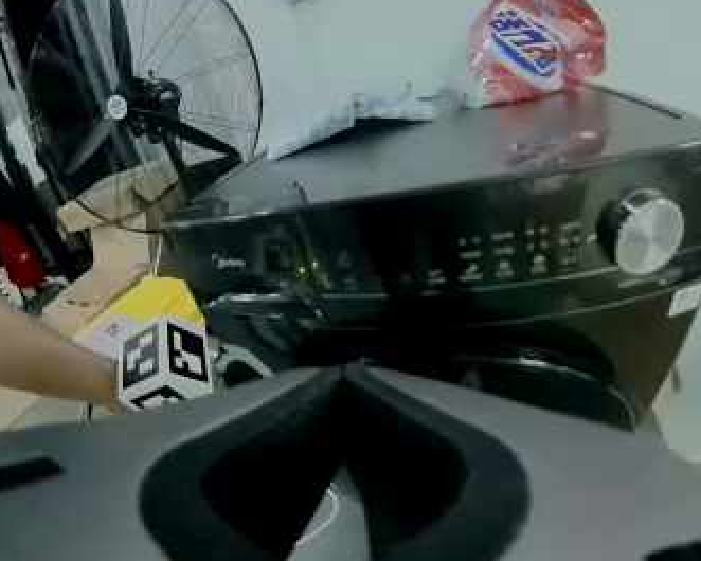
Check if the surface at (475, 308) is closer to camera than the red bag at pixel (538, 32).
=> Yep
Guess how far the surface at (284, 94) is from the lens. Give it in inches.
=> It's about 35.6 inches away.
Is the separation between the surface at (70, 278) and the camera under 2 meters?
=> Nope
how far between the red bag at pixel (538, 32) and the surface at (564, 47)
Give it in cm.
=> Approximately 4.2 centimeters.
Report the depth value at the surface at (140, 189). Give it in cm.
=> Its depth is about 112.2 centimeters.
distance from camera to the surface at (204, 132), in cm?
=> Roughly 75.1 centimeters.
